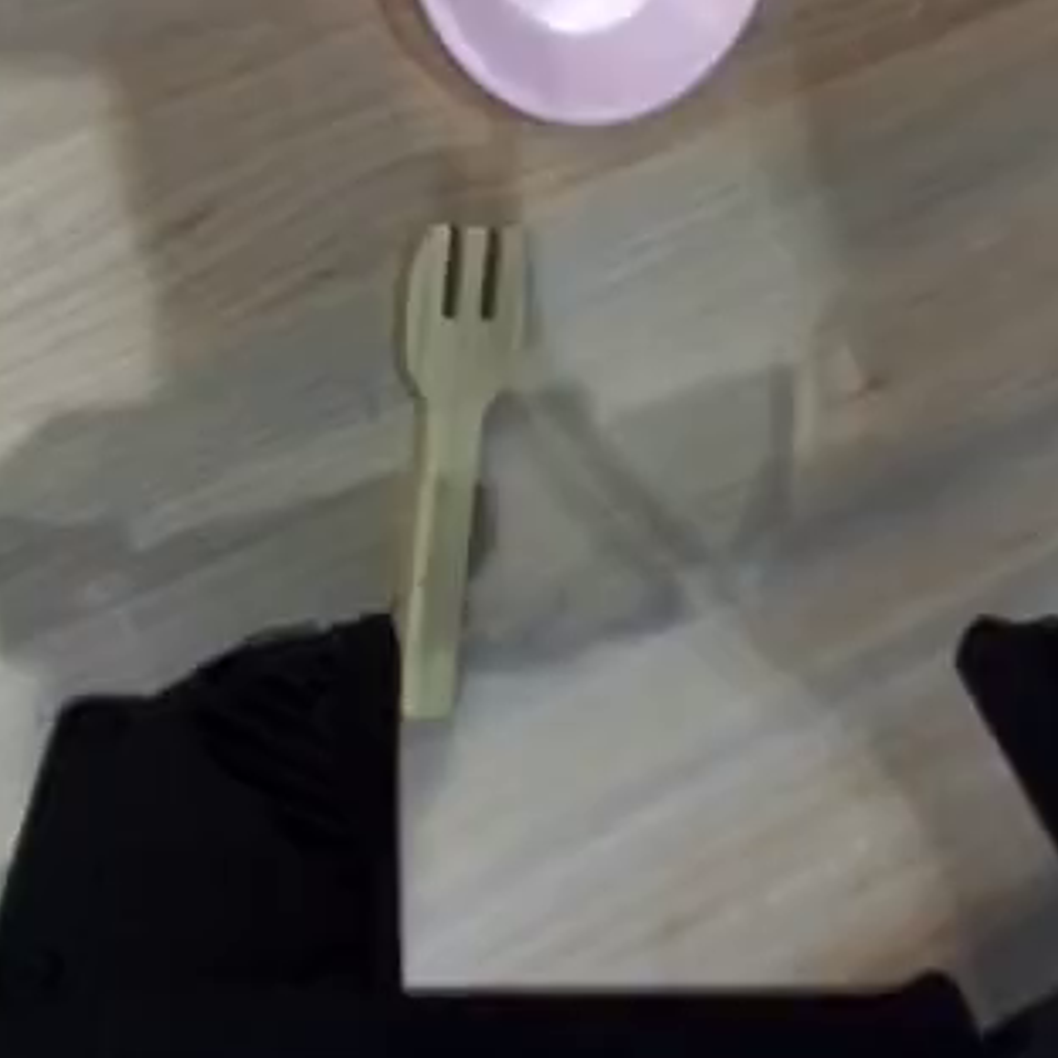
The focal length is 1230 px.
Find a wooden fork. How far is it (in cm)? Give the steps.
Pixel: (445, 459)
Edge pixels: (461, 225), (461, 639)
Size in pixels = 639 - 225 = 414 px
Physical size ≈ 9.5 cm
Distance = focal length * physical size / size in pixels = 1230 * 9.5 / 414 = 28.2 cm
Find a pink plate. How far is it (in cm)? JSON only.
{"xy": [584, 8], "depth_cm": 24.8}
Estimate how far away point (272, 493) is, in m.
0.27
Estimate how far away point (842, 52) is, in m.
0.28
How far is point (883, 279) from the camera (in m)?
0.30
